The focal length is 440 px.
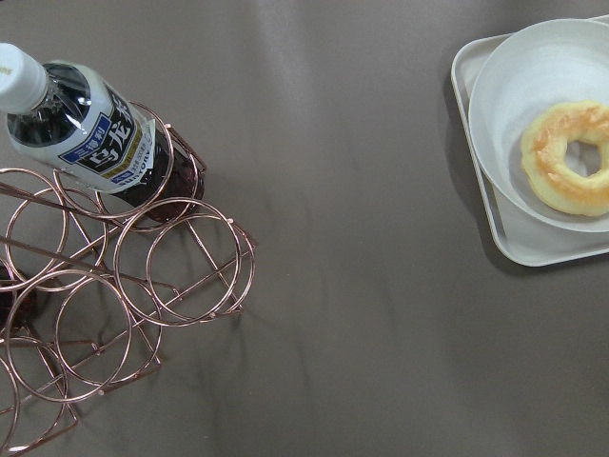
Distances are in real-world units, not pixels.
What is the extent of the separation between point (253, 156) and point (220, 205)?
0.057m

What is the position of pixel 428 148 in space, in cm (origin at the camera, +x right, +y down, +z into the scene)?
(11.8, -7.9, 42.3)

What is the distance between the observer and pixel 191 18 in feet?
1.490

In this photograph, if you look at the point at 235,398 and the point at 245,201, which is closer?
the point at 235,398

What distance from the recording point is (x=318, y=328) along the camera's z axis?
400mm

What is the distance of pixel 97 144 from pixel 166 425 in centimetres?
25.9

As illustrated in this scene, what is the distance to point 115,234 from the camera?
0.422 metres

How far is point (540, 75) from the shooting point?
0.422 m

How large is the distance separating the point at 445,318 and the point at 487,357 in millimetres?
49

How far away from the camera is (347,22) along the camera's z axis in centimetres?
44.7

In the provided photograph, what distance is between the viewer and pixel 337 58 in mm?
441

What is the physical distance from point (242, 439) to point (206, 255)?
16.6 centimetres

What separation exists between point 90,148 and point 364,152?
9.78 inches

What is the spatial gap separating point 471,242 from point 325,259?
0.135 meters

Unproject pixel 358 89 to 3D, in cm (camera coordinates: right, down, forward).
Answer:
(5.2, -14.0, 43.5)

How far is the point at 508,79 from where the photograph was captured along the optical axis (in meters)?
0.419

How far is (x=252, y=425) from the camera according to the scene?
1.276 feet

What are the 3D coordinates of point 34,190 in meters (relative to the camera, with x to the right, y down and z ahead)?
(-0.263, -0.039, 0.431)

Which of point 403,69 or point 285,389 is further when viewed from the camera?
point 403,69

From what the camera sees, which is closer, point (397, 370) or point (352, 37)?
point (397, 370)

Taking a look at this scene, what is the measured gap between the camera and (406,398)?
388 millimetres
